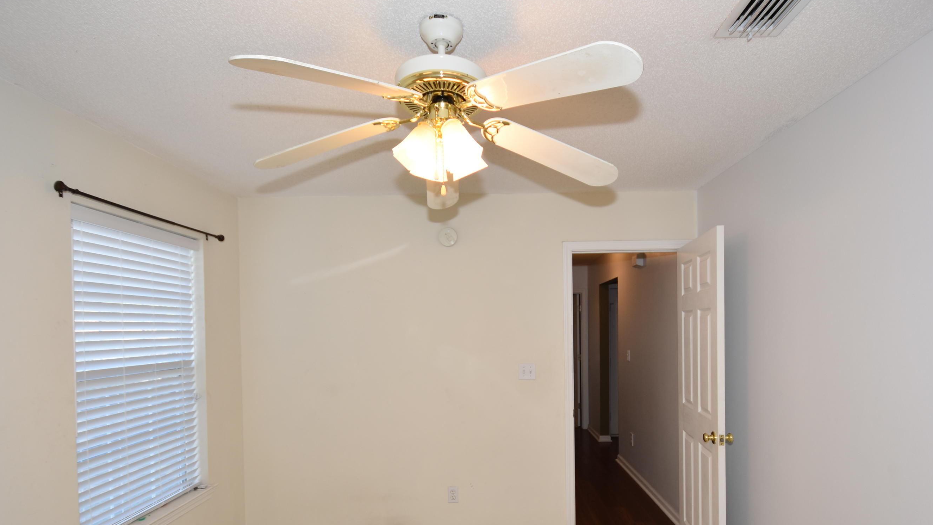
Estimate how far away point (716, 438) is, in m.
2.379
